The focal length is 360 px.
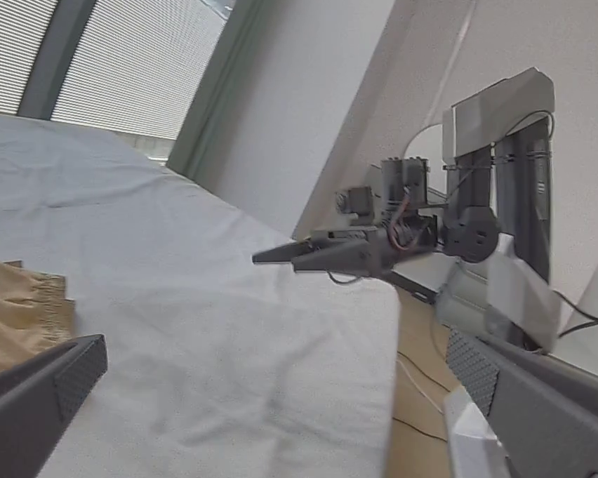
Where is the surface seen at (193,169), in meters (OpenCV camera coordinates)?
(-0.653, -0.418, 2.162)

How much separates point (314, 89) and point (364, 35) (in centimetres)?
44.0

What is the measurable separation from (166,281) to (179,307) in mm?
83

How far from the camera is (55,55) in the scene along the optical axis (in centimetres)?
111.1

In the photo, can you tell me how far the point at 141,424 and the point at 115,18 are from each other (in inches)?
62.11

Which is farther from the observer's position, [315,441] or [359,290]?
[359,290]

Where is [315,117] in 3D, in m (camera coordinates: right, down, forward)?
(0.103, -0.700, 2.034)

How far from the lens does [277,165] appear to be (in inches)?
83.99

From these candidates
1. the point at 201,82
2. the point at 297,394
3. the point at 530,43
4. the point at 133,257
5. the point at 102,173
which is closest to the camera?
the point at 297,394

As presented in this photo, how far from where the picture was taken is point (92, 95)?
1396 mm

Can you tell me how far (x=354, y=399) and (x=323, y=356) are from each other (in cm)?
10.5

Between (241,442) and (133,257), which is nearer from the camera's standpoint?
(241,442)

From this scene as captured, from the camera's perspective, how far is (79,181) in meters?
0.86

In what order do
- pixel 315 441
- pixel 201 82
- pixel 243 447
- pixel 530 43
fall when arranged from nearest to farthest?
pixel 243 447
pixel 315 441
pixel 201 82
pixel 530 43

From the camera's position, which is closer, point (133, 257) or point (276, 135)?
point (133, 257)

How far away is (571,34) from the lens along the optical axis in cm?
214.9

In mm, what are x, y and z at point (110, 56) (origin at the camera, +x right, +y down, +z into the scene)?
(-851, -793, 1359)

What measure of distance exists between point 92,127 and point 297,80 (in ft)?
3.88

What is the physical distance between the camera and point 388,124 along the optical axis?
2600 millimetres

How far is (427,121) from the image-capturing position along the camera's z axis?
254.8 centimetres

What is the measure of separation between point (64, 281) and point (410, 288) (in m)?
2.66

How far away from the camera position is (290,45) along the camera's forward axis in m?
1.97

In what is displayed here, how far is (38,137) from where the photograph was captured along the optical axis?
980mm
